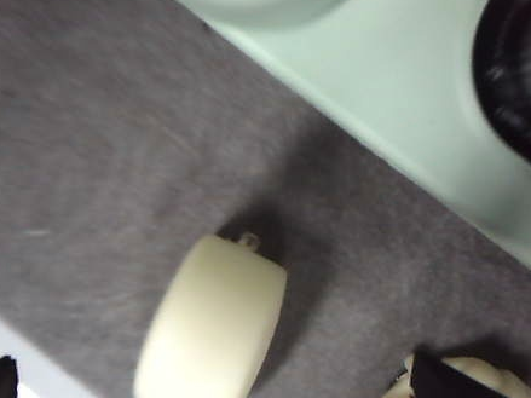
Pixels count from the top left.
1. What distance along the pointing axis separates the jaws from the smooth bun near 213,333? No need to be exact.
4 centimetres
